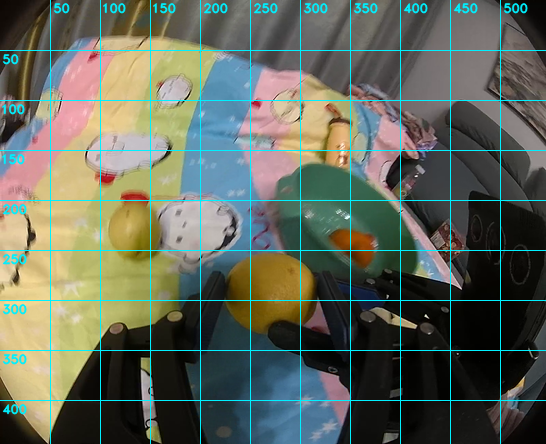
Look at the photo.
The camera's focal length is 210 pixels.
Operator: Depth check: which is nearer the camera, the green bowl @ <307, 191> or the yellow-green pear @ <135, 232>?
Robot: yellow-green pear
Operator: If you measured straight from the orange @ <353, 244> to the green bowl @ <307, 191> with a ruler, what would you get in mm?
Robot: 115
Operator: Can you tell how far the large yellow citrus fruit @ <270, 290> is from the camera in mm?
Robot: 103
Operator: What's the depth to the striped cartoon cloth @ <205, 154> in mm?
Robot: 359
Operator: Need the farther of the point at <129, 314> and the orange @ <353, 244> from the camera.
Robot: orange @ <353, 244>
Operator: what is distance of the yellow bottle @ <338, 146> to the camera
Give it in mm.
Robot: 504
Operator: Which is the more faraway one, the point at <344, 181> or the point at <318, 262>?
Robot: point at <344, 181>
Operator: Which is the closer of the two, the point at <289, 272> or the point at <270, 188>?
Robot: point at <289, 272>
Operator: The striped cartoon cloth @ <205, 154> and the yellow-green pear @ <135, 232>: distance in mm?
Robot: 247
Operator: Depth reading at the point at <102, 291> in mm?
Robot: 133
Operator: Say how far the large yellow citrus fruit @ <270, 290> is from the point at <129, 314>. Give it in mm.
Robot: 133
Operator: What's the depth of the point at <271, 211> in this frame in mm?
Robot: 307
